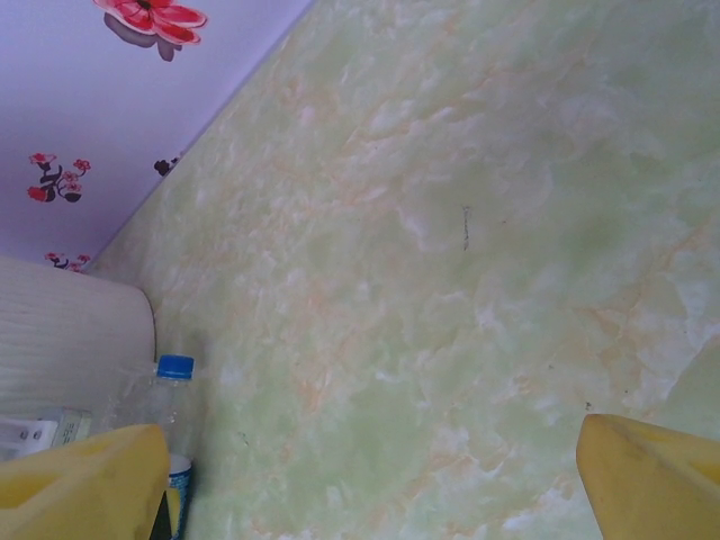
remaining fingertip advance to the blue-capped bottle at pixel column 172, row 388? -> 10.2 in
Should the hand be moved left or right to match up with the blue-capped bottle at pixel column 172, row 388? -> Left
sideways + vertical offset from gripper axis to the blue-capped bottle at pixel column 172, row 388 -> 7.2 in left and 8.0 in down
